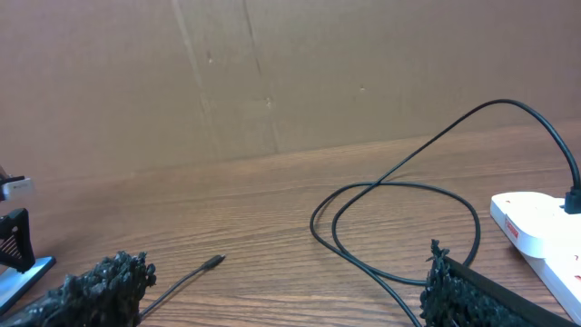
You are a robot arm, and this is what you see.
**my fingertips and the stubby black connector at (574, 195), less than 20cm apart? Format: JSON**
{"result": false}

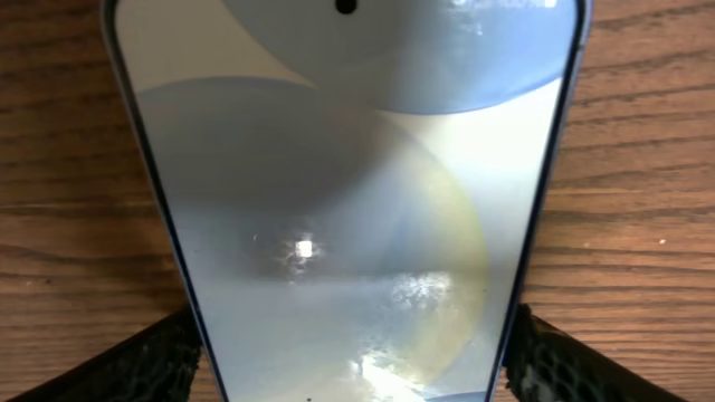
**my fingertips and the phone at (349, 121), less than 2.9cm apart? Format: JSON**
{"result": false}

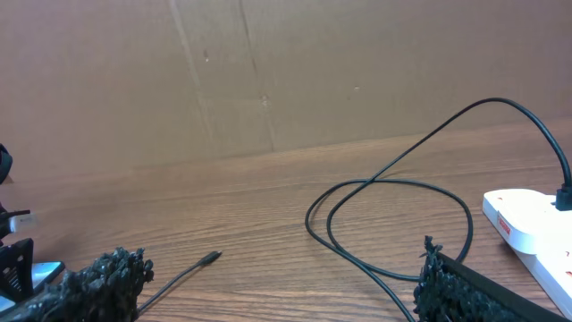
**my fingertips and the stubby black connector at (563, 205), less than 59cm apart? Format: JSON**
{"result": true}

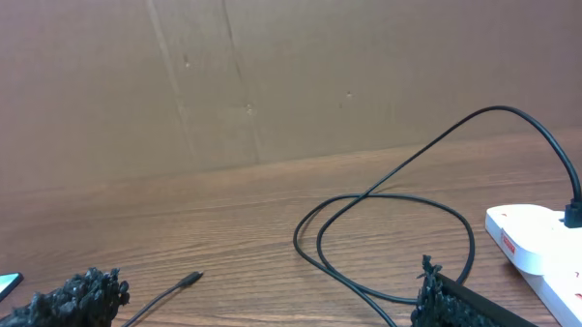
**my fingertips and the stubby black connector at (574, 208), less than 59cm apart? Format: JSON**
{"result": true}

